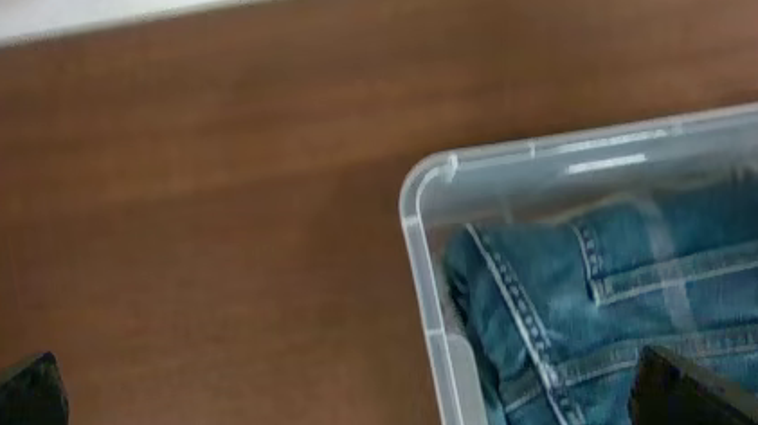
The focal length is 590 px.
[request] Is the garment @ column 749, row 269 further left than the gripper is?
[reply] No.
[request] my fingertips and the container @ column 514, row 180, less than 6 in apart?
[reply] No.
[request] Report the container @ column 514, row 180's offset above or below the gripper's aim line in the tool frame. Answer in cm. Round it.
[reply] down: 9
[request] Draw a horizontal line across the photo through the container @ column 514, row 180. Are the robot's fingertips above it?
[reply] No.
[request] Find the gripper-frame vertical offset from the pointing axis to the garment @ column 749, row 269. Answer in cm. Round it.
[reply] down: 12
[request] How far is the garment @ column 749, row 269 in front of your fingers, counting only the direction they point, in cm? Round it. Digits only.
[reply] 20
